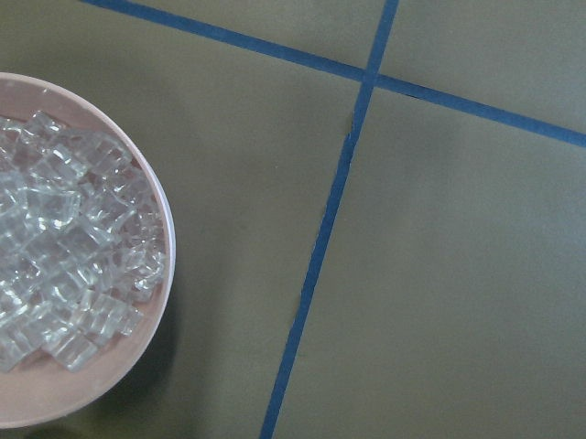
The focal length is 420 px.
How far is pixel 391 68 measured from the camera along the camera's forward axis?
329mm

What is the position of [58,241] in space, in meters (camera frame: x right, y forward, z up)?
(-0.152, 0.273, -0.015)

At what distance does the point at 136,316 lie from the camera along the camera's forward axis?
0.292m

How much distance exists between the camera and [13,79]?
0.757ft

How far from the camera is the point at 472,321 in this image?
0.341 m

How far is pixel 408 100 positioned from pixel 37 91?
0.253 m

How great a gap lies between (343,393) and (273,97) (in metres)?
0.243

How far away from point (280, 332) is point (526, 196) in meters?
0.224

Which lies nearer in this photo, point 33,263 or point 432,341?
point 33,263

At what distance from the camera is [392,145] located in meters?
0.332

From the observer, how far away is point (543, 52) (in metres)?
0.331

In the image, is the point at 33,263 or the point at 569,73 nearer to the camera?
the point at 33,263

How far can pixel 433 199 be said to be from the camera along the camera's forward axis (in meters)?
0.335

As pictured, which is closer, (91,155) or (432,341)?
(91,155)

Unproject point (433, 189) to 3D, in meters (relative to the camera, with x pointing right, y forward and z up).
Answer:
(0.110, 0.335, 0.022)

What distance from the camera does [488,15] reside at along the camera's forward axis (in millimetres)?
329

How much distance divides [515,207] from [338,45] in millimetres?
189

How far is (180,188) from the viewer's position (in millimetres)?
331

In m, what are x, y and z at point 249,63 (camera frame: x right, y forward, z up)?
(-0.034, 0.327, 0.120)

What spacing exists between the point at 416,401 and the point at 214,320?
0.175 meters

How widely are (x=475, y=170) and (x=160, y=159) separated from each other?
9.74 inches
